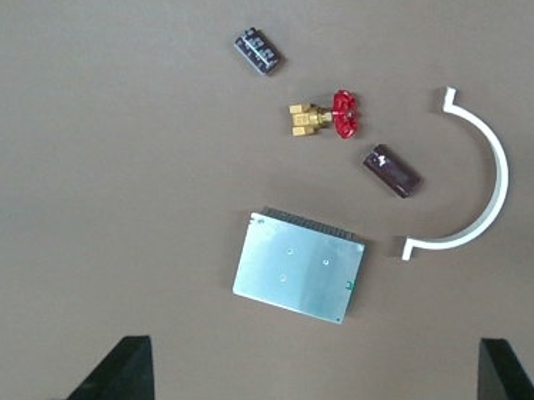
**You're looking through the wrist camera. How would you move to aim straight at the red valve near x=343, y=102, in cm? Answer in JSON. Use signs: + is right and down.**
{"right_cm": 0.2, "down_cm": -8.5}

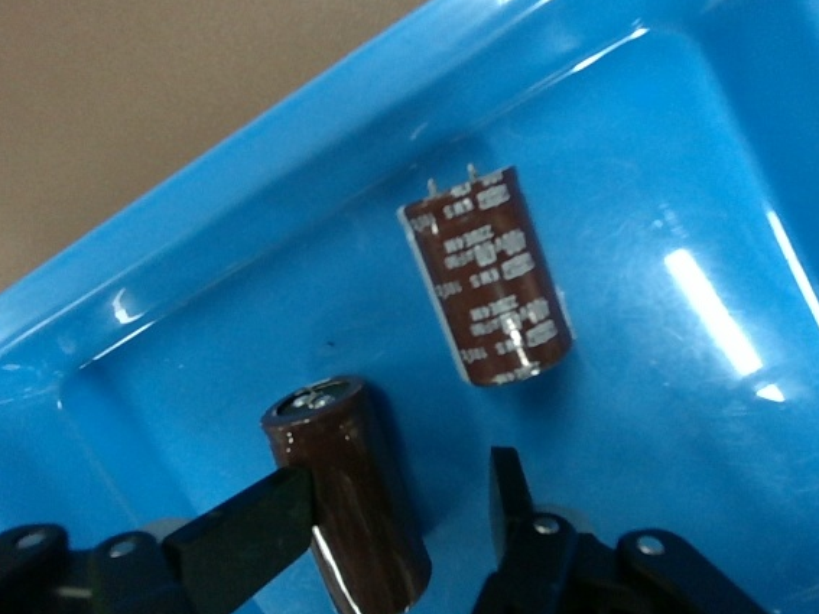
**You're looking through the wrist camera. How would you move to aim straight at the blue tray near x=682, y=88, in cm? Answer in JSON. Count right and down as positive.**
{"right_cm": 7.1, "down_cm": -11.2}

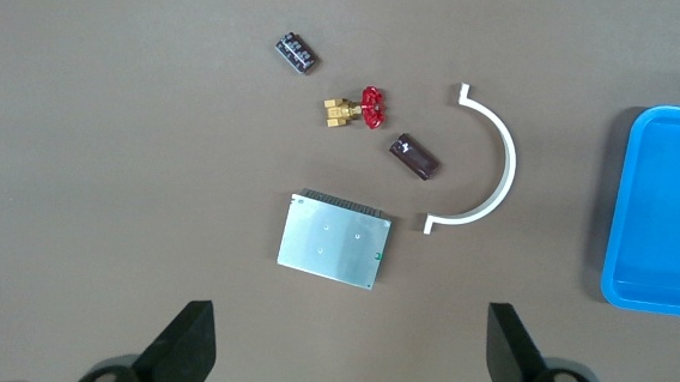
**You're looking through the wrist camera. How would you move to aim straight at the dark brown capacitor near x=406, y=147, in cm? Answer in JSON. Count right and down as positive.**
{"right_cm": 4.3, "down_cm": -3.1}

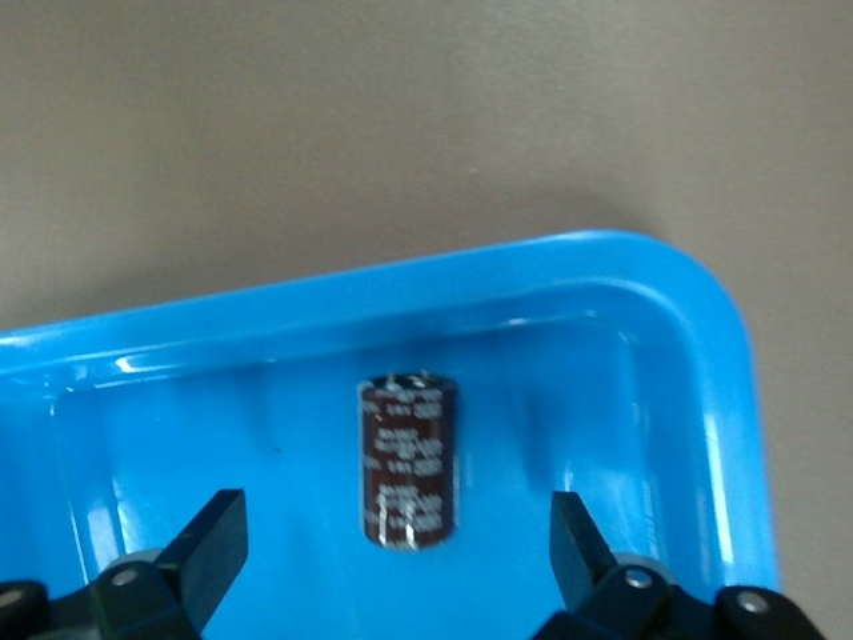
**You're looking through the wrist camera. How would you move to aim straight at the blue tray near x=593, y=347, in cm? Answer in JSON. Count right and down as positive.**
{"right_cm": 6.0, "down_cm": -5.6}

